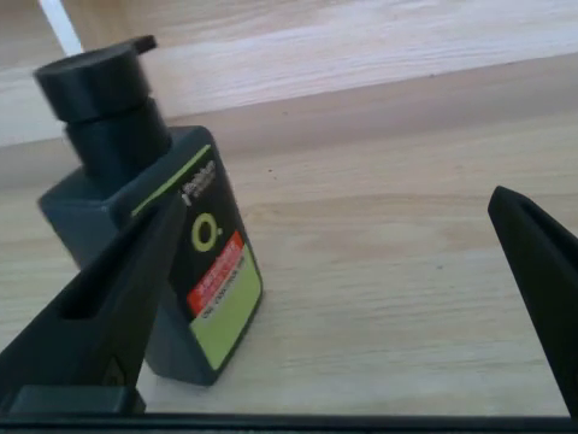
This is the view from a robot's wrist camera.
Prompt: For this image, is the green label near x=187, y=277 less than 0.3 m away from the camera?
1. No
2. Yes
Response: 2

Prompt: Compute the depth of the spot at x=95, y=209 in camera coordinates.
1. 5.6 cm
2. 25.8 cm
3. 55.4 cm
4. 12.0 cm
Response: 4

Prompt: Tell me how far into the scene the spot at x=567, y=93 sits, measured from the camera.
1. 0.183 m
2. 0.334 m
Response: 2

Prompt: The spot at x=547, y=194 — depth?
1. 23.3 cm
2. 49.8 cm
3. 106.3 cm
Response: 1

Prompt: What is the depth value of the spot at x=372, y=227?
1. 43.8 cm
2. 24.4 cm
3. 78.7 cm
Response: 2

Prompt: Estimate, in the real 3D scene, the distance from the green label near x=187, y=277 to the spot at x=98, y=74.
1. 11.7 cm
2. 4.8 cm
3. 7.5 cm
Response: 3

